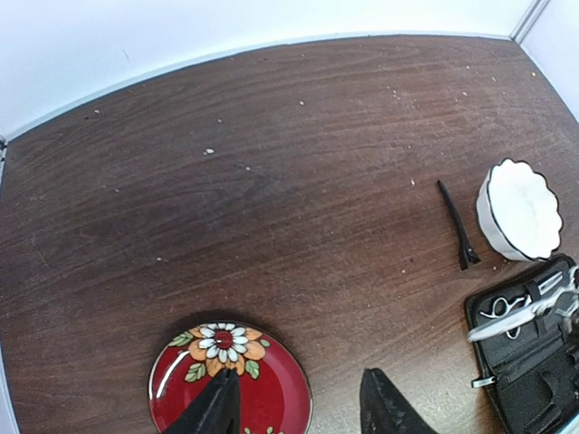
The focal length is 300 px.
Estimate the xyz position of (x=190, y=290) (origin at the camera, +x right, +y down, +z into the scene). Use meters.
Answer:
(-0.111, 0.068, 0.299)

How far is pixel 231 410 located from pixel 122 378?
10.76 inches

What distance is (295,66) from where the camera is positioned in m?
0.418

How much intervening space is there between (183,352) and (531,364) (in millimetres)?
402

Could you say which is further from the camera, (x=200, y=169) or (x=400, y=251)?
(x=200, y=169)

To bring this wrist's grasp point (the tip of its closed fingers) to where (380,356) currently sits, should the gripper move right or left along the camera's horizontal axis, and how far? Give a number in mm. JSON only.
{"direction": "right", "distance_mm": 84}

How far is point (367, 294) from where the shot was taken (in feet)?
1.009

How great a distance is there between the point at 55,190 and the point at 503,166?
1.979 feet

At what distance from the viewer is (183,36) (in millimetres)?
383

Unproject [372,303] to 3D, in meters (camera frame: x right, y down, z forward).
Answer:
(0.078, 0.081, 0.304)

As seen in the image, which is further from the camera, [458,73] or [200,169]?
[458,73]

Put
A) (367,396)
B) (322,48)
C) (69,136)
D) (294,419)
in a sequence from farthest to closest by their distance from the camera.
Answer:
(322,48), (69,136), (294,419), (367,396)

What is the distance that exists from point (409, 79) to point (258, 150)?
10.78 inches

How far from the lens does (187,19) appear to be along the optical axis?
0.359 m

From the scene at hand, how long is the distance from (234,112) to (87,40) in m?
0.261

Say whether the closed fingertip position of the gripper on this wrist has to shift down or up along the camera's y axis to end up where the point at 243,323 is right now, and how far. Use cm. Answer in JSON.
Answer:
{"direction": "down", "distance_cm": 4.5}

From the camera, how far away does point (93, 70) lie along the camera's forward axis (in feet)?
1.196

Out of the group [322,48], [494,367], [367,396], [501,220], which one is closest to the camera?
[367,396]

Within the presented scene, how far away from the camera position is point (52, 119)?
0.374m

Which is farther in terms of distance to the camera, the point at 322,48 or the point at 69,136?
the point at 322,48

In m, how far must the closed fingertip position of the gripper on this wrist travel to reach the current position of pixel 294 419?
0.205

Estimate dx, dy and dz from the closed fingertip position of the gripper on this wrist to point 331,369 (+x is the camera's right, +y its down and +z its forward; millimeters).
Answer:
(33, 90, 186)

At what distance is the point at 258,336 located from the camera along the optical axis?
0.896ft

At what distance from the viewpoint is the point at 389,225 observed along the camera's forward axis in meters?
0.335

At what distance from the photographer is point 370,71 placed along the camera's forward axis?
42.3cm

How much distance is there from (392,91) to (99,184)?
43.2 cm

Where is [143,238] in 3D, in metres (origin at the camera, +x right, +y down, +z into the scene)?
(-0.174, 0.014, 0.316)
